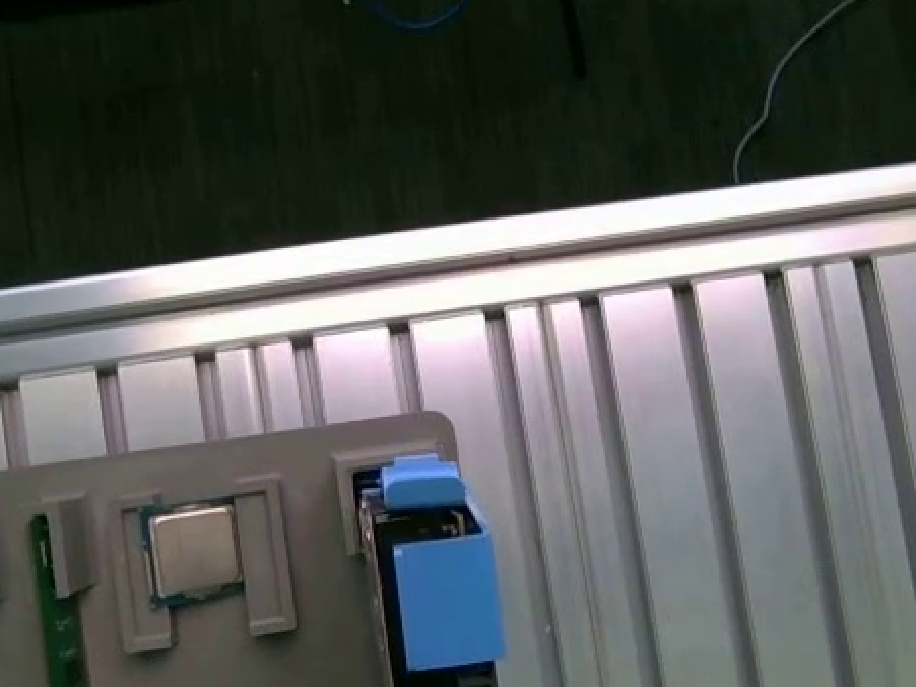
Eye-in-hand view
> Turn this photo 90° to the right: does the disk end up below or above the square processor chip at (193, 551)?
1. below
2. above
1. below
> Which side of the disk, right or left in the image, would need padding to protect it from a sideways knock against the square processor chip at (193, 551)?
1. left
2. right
1. left
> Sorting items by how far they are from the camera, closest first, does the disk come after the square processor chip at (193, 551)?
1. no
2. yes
1. no
